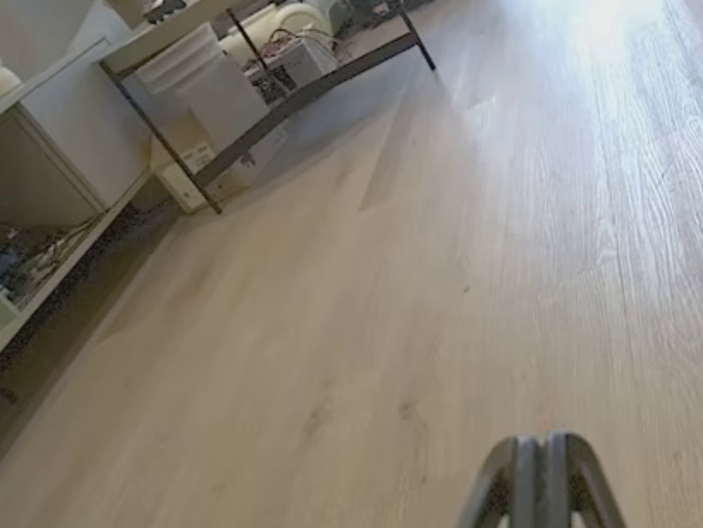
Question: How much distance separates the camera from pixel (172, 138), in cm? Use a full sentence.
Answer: From the lens, pixel (172, 138) is about 240.3 centimetres away.

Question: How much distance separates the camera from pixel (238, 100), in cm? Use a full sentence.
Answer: From the lens, pixel (238, 100) is about 248.6 centimetres away.

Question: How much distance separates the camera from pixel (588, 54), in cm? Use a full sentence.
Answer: From the lens, pixel (588, 54) is about 174.1 centimetres away.

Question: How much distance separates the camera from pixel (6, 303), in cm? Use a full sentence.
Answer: From the lens, pixel (6, 303) is about 195.7 centimetres away.

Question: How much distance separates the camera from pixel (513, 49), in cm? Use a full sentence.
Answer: From the lens, pixel (513, 49) is about 208.1 centimetres away.

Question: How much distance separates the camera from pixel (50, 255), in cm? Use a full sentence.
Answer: From the lens, pixel (50, 255) is about 223.1 centimetres away.

